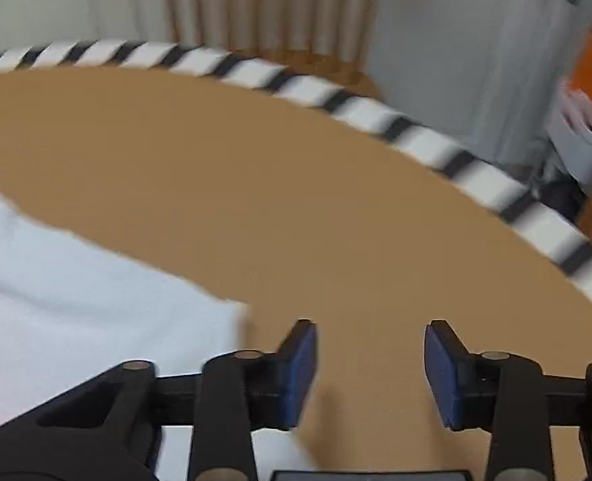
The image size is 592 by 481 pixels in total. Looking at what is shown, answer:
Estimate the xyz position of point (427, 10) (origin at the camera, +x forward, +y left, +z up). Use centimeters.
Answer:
(88.4, -24.3, 44.2)

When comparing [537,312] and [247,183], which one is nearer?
[537,312]

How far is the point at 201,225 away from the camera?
23.7 cm

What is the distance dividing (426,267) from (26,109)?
268mm

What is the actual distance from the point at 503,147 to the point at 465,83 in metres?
0.214

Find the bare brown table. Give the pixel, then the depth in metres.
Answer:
(254, 180), 0.256 metres

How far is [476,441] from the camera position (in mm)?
173

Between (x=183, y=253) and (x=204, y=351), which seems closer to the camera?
(x=204, y=351)

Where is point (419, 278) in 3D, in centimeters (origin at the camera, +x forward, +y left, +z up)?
(21.9, -5.4, -1.7)

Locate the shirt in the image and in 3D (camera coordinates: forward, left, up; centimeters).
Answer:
(50, 289), at (21.1, 11.1, -2.3)

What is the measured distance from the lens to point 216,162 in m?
0.264

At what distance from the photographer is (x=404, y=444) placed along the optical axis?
0.174 meters

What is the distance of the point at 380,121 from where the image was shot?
28.5 centimetres

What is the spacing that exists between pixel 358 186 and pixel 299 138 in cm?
4.7

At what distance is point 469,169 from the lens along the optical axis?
262 millimetres

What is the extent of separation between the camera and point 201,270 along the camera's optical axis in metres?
0.222

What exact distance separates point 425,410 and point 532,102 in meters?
1.037

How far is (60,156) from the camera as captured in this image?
0.878ft

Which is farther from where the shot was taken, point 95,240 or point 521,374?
point 95,240
